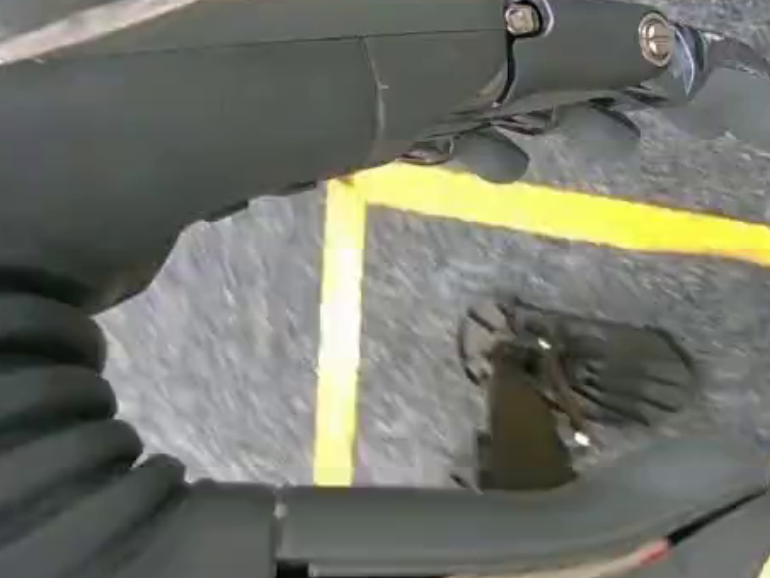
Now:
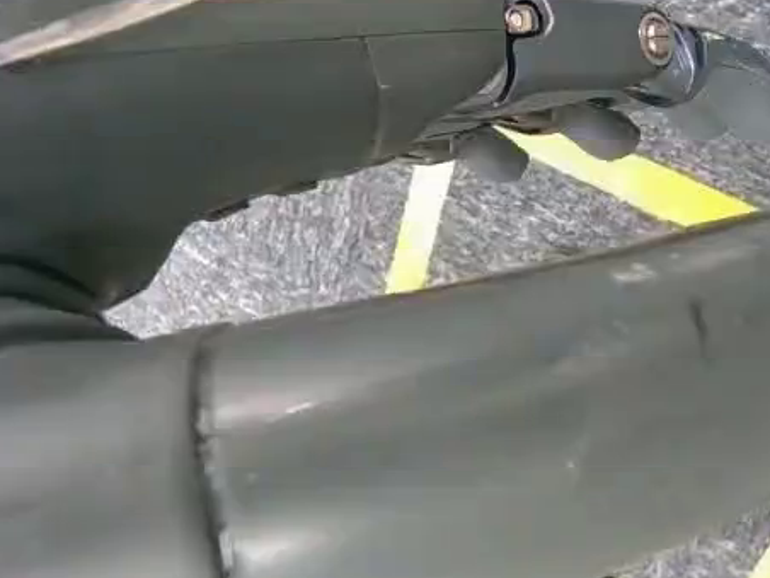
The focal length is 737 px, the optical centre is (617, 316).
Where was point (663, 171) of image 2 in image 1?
[563, 194]
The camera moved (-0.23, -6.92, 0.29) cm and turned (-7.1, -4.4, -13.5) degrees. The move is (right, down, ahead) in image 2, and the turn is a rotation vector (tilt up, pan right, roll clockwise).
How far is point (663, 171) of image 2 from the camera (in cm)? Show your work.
In image 1: (563, 194)
Lens distortion: small
Without the rotation = (563, 194) rotated by (7.1, 4.4, 13.5) degrees = (660, 96)
Parallax in y = 96 - 171 = -75 px
Pixels from centre = 96 - 316 = -220 px
Depth = (focal length * move down - pixels from centre * move ahead) / parallax = (737 * (-6.92) - (-220) * 0.29) / (-75) = (-5100.04 - (-63.8)) / (-75) = -5036.24 / (-75) = 67.1 cm
